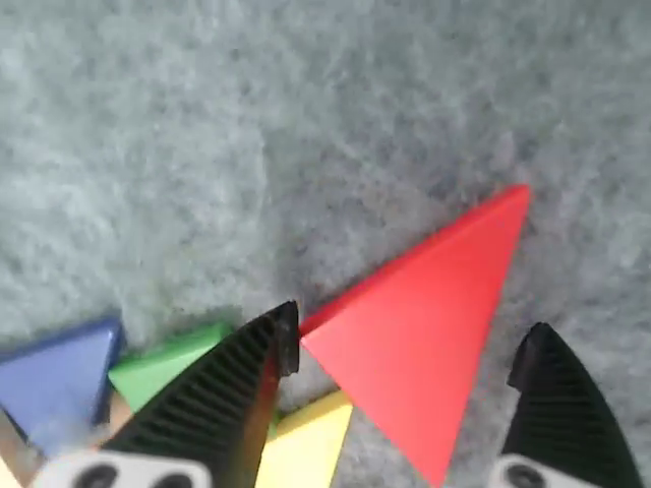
What depth would a depth sensor at the camera report for the spot at pixel 577,176 in metres? Just the number.
Answer: 0.109
How far is the spot at pixel 485,45 from where the picture was taken in metres? Just the number.
Answer: 0.099
I'd like the distance from the camera to the spot at pixel 560,140. (Unit: metres) Just the number.
Answer: 0.106
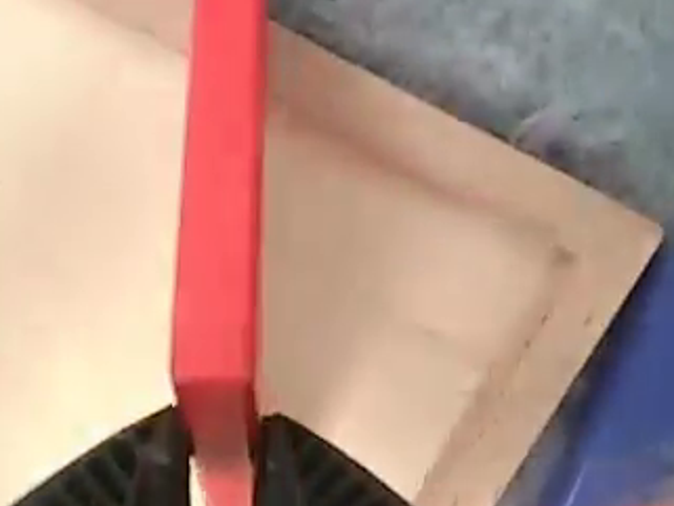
What depth would a depth sensor at the camera report for the spot at pixel 148,116 in metres? Just the number.
Answer: 0.146
How far is the spot at pixel 612,28 from where the picture was taken in metres? Just the number.
Answer: 0.143
I'd like the distance from the camera to the spot at pixel 17,80. (Unit: metres) Just the number.
Answer: 0.146
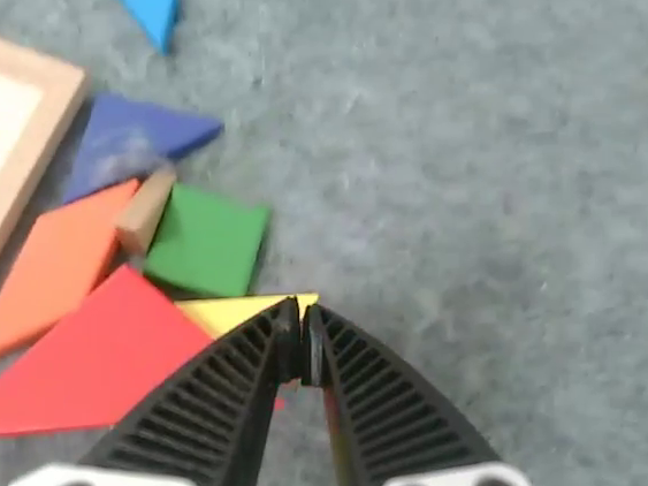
What depth would a depth sensor at the camera report for the spot at pixel 539,388 in metres? Just the number.
Answer: 0.199
How far is the spot at pixel 107,149 from where the picture was taken in metres? Just the number.
Answer: 0.187
I'd like the distance from the camera to the spot at pixel 184,291. (Unit: metres) Just the number.
Answer: 0.185
